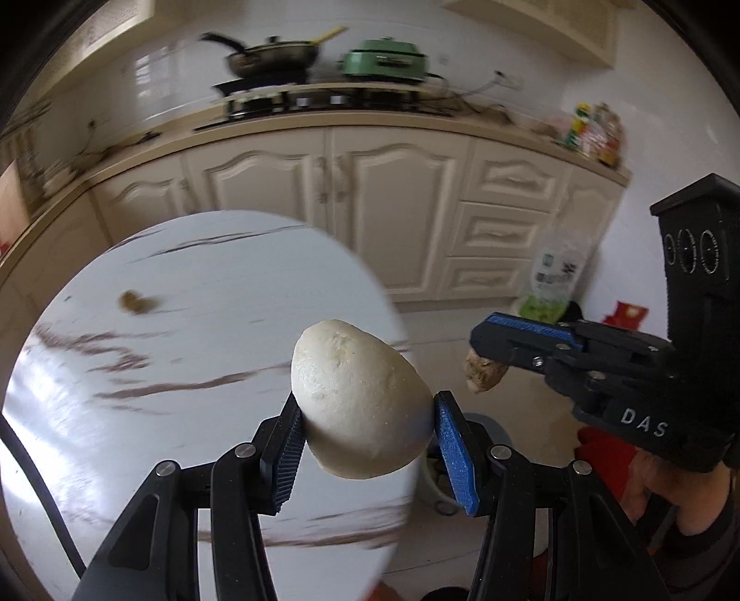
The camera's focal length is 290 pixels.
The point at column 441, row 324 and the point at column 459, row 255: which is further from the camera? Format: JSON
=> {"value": "point at column 441, row 324"}
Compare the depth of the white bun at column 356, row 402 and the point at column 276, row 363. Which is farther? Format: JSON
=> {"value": "point at column 276, row 363"}
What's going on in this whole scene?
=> In a kitchen with cream cabinets, two black grippers with blue pads are at work beside a round white table with brown veining. The nearer one holds a pale, rounded item, and the one on the right, held by a person's hand, grips a small brownish lump. Behind them, a pan and a green lidded cooker sit on the counter by the far wall.
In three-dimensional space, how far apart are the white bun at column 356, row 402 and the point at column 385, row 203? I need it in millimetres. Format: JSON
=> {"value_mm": 845}
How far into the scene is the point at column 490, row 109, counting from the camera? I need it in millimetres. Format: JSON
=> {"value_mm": 1051}
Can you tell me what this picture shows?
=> A black gripper holds a smooth, pale, rounded item that looks like a bun or a mushroom cap over a marbled table in a kitchen, while a second gripper marked DAS holds a small brownish piece.
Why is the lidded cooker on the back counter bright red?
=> It's green, not red.
